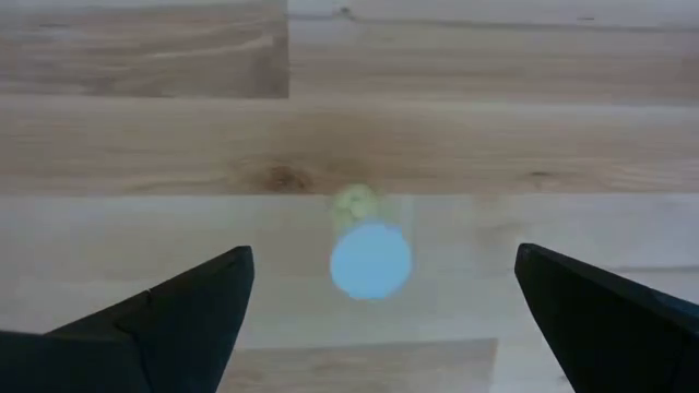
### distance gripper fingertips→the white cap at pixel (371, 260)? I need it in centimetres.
0.5 centimetres.

